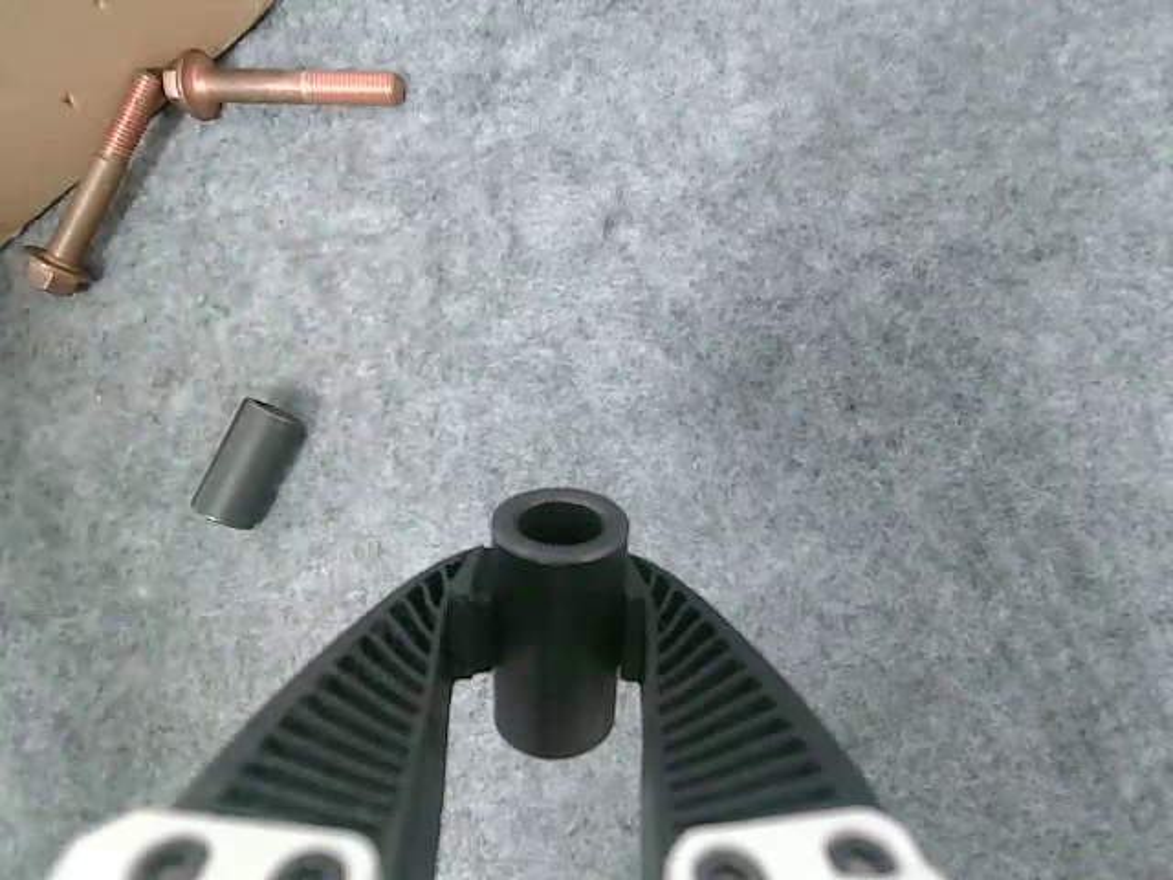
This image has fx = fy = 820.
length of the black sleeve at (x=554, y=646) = 4.2 cm.
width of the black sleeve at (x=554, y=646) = 2.0 cm.
